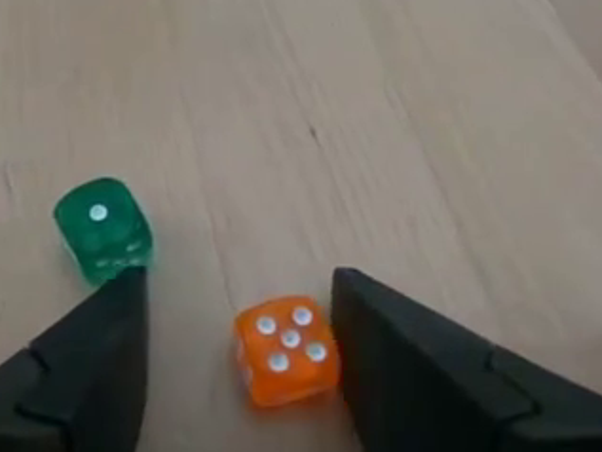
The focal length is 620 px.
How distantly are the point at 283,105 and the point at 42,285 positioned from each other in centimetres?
5.8

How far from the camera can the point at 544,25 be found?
0.471 ft

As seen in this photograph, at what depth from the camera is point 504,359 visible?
7.9cm

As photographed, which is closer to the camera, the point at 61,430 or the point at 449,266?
the point at 61,430

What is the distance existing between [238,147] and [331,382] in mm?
47

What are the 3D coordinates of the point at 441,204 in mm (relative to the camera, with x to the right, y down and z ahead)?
(25, -4, 120)

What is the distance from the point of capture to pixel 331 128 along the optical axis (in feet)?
0.407

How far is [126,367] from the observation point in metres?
0.080

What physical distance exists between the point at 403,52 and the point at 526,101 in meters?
0.026

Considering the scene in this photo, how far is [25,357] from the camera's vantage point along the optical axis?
0.068 meters

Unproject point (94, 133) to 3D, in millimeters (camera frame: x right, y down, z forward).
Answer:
(-40, -18, 115)

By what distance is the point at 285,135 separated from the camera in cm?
12.2

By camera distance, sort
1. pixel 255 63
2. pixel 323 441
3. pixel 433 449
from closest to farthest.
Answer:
pixel 433 449
pixel 323 441
pixel 255 63

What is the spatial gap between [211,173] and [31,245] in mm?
36

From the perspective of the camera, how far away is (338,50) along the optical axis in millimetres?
133

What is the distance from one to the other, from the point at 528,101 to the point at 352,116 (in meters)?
0.036

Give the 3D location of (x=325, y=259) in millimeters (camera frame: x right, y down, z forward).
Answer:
(4, 6, 112)

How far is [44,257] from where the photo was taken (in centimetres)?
10.4

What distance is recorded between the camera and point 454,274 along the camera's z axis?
11.5cm

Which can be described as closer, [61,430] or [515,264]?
[61,430]

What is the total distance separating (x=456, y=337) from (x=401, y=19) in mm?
80

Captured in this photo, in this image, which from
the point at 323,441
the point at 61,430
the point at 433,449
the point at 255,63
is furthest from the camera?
the point at 255,63

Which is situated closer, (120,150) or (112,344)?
(112,344)
